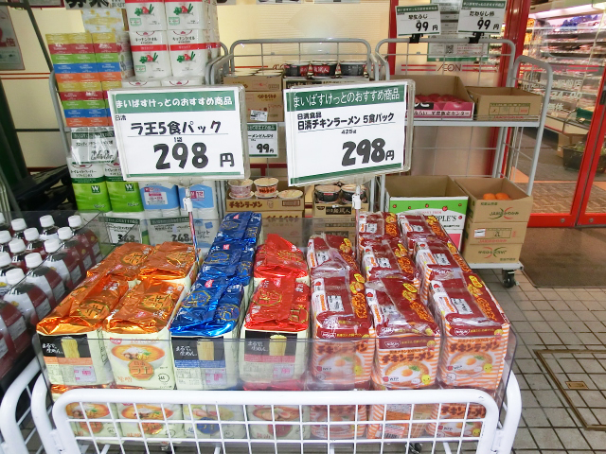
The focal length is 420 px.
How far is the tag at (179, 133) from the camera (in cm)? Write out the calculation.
Edges: (113, 131), (247, 131)
Real size: about 31.4 cm
Apparent size = 247 - 113 = 134 px
Depth = focal length * real size / apparent size = 420 * 31.4 / 134 = 98.4 cm
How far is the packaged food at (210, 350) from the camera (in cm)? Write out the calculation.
Edges: (236, 282), (231, 389)
Real size: about 23.9 cm
Apparent size = sqrt((236 - 231)^2 + (389 - 282)^2) = 107 px
Depth = focal length * real size / apparent size = 420 * 23.9 / 107 = 93.8 cm
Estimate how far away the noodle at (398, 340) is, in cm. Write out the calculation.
Edges: (397, 277), (405, 389)
Real size: about 22.8 cm
Apparent size = sqrt((405 - 397)^2 + (389 - 277)^2) = 112 px
Depth = focal length * real size / apparent size = 420 * 22.8 / 112 = 85.5 cm
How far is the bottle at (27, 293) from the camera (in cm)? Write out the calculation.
Edges: (6, 272), (46, 315)
Real size: about 14.9 cm
Apparent size = sqrt((46 - 6)^2 + (315 - 272)^2) = 59 px
Depth = focal length * real size / apparent size = 420 * 14.9 / 59 = 106.1 cm
